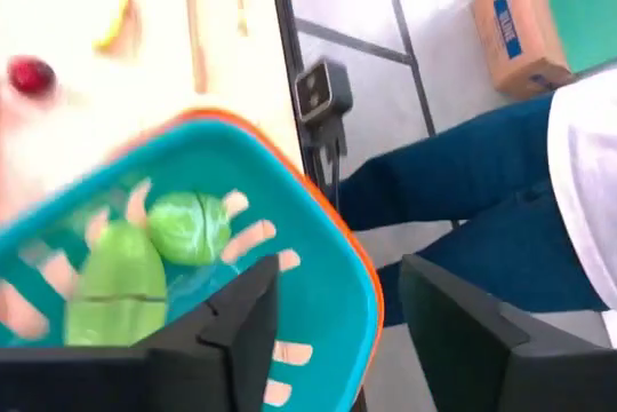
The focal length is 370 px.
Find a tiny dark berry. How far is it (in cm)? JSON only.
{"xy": [32, 78], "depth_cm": 22.3}
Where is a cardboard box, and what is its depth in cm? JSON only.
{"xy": [514, 23], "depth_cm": 263.5}
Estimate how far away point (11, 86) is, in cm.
22.8
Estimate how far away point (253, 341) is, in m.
0.074
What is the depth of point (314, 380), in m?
0.217
